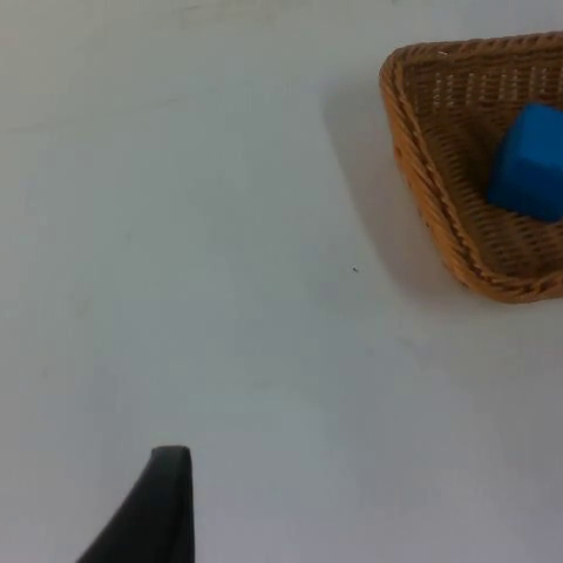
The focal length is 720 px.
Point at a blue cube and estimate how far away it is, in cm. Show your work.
Pixel: (537, 162)
Opposite edges: (526, 215), (557, 111)
Span in pixels = √((557 - 526)² + (215 - 111)²) = 109 px
Real span ≈ 7.0 cm
Distance = focal length · real span / span in pixels = 720 · 7.0 / 109 = 46.2 cm
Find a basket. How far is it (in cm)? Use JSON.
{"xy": [429, 176], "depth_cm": 45.3}
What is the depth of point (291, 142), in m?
0.536
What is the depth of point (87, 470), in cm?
40.9
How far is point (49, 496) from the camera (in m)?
0.401
